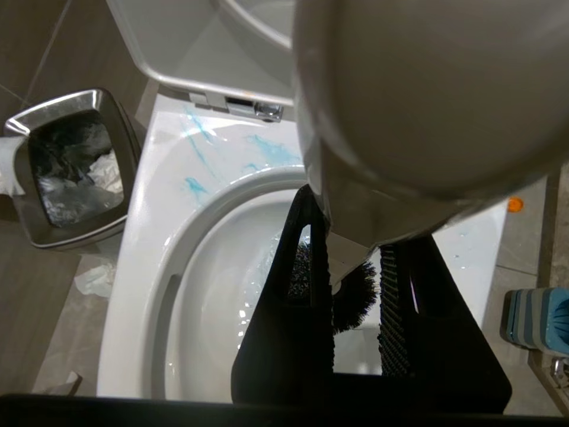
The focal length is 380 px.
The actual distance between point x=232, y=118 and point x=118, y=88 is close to 21 inches.
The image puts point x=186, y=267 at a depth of 18 inches.
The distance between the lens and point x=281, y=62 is 13 inches.
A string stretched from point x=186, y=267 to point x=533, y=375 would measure 28 inches.
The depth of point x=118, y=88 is 33 inches.
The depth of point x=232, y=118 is 17 inches.
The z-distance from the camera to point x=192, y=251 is 18 inches.
